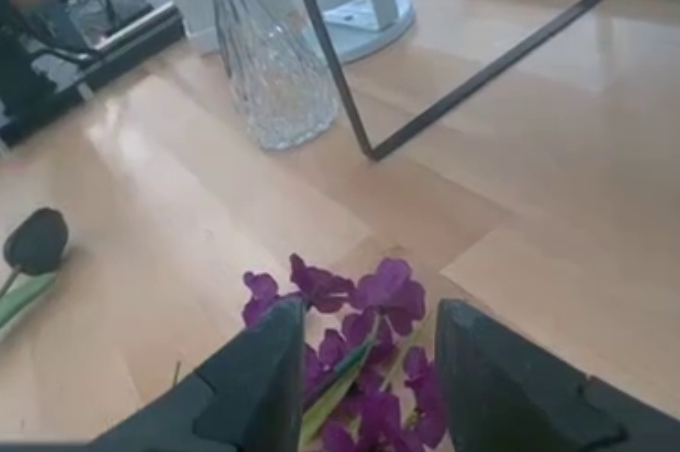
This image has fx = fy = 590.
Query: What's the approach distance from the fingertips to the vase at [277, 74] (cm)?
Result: 30.9 cm
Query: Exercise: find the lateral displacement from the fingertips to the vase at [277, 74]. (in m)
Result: 0.035 m to the left
